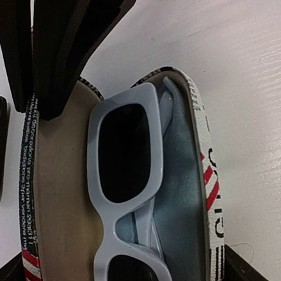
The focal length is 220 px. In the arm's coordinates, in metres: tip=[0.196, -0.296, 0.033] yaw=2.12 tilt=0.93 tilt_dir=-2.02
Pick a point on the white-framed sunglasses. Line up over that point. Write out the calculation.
White-framed sunglasses: at (119, 214)
Where the gripper would land: (125, 262)
Error right in the picture: about -0.001 m
Error up in the picture: about 0.024 m
Picture right, in the arm's axes = (cos(yaw), sin(yaw)) = (cos(2.12), sin(2.12)) = (-0.522, 0.853)
Picture up, in the arm's axes = (-sin(yaw), cos(yaw)) = (-0.853, -0.522)
Move = error right * picture right + error up * picture up = -0.001 * (-0.522, 0.853) + 0.024 * (-0.853, -0.522) = (-0.020, -0.013) m
Goal = tip + move = (0.196, -0.296) + (-0.020, -0.013) = (0.176, -0.309) m
Distance to move = sqrt((-0.020)^2 + (-0.013)^2) = 0.024 m
Lined up to begin with (within 0.02 m)? 0.024 >= 0.02, so no
